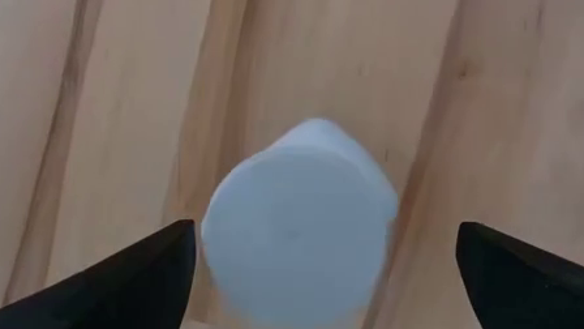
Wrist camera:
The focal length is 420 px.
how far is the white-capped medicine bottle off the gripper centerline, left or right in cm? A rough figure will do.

left: 1 cm

